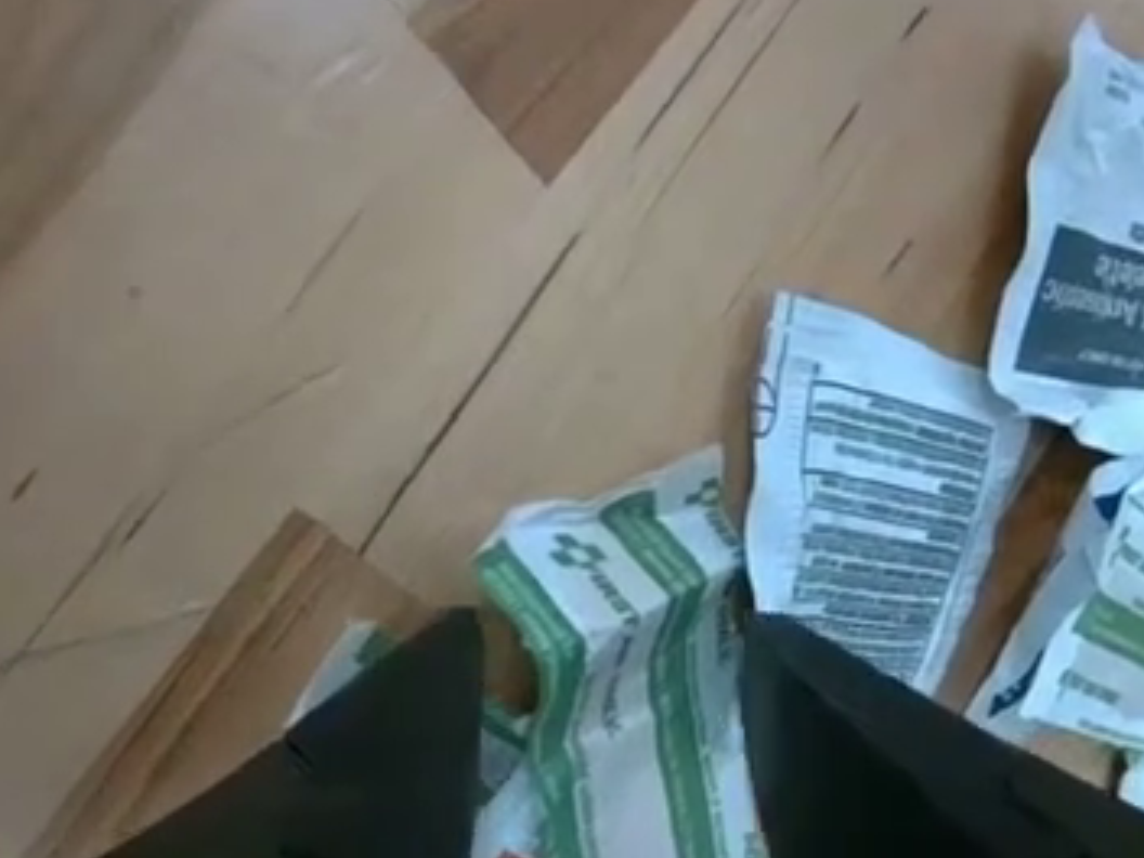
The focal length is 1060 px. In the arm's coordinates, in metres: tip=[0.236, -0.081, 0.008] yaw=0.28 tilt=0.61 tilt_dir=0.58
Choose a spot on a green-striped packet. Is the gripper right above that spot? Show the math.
Green-striped packet: pixel (645, 775)
Going straight down, the gripper lands at: (591, 661)
Offset right in the picture ~ 0.010 m
Offset up in the picture ~ -0.016 m
Picture right, in the arm's axes = (cos(yaw), sin(yaw)) = (cos(0.28), sin(0.28)) = (0.961, 0.276)
Picture up, in the arm's axes = (-sin(yaw), cos(yaw)) = (-0.276, 0.961)
Move = offset right * picture right + offset up * picture up = 0.010 * (0.961, 0.276) + (-0.016) * (-0.276, 0.961) = (0.014, -0.013) m
Goal = tip + move = (0.236, -0.081) + (0.014, -0.013) = (0.250, -0.094) m
Distance to move = sqrt(0.014**2 + (-0.013)**2) = 0.019 m
Lined up (within 0.02 m)? 0.019 < 0.02, so yes
